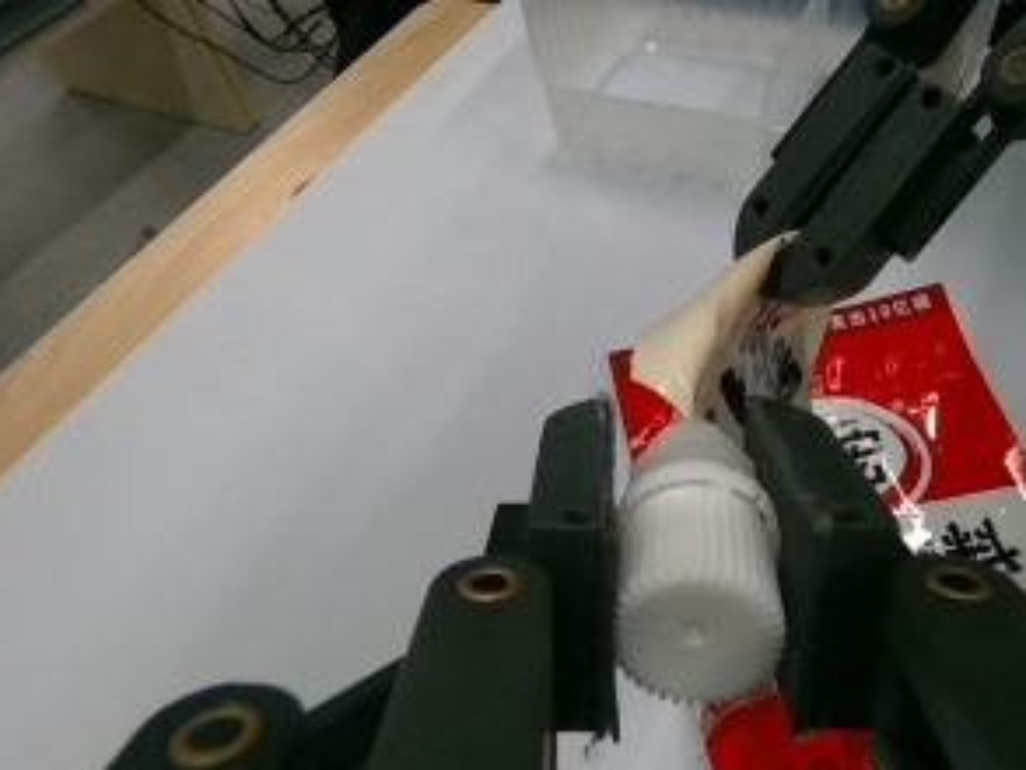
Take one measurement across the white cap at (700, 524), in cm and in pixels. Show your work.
True size ≈ 3.5 cm
Edge pixels: (700, 425), (700, 701)
Size in pixels = 701 − 425 = 276 px
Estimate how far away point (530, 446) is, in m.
0.339
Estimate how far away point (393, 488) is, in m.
0.333
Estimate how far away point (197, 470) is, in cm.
34.8
